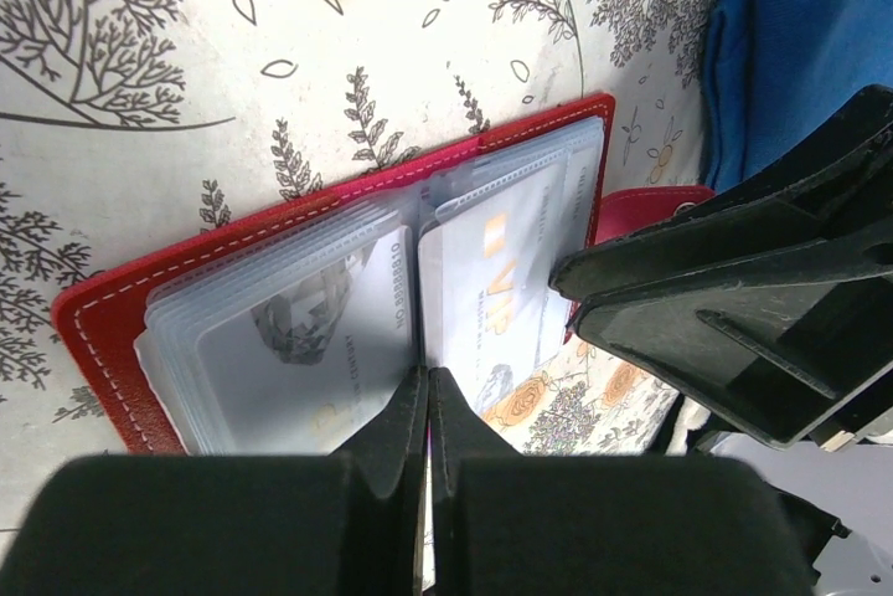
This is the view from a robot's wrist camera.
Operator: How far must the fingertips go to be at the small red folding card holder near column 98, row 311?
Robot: About 82 mm
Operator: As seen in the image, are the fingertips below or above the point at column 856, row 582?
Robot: Above
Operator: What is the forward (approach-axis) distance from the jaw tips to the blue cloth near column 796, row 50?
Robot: About 106 mm
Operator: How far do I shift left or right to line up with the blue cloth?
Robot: Right by 128 mm
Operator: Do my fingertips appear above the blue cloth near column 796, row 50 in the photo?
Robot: No
